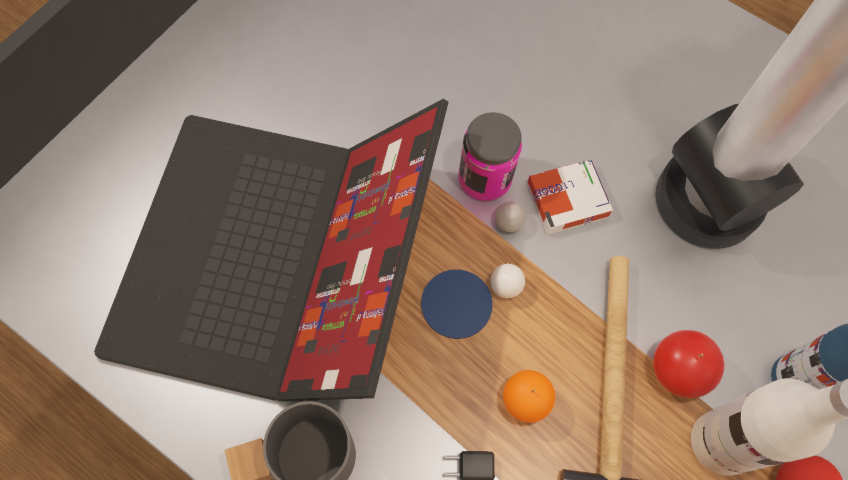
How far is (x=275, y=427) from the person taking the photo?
86.1cm

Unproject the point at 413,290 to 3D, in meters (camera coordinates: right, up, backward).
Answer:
(-0.013, -0.064, -1.004)

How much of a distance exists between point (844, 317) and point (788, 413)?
1.107 feet

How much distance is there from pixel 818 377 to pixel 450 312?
0.422 metres

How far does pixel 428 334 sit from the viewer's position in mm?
984

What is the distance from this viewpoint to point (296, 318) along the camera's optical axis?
38.43 inches

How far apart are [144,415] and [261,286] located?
0.203m

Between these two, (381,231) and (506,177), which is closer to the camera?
(381,231)

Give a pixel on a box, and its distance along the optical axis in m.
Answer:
[569,196], 1.033 m

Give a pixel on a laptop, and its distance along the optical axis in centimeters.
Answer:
(274, 259), 100.2 centimeters

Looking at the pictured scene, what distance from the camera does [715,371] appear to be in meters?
0.907

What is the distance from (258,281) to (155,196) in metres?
0.182

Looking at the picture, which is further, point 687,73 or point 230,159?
point 687,73

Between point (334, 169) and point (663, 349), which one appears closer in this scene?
point (663, 349)

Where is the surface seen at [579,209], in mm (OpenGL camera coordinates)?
(200, 39, -1026)

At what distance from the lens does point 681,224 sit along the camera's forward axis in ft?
3.325

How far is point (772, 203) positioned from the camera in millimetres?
959

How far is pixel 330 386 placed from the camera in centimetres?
84.0

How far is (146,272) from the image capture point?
0.993 meters
